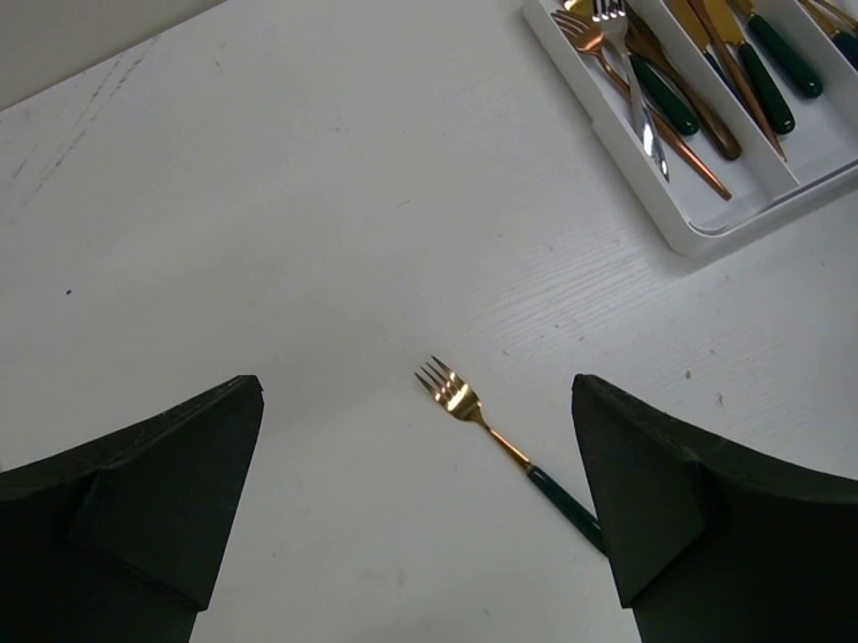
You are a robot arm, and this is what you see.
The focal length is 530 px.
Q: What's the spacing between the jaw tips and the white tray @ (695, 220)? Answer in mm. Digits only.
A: 328
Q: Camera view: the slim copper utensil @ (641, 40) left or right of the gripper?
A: right
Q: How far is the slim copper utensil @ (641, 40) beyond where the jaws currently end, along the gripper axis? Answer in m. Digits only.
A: 0.364
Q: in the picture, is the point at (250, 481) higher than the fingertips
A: no
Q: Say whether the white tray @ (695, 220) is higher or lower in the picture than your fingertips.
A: higher
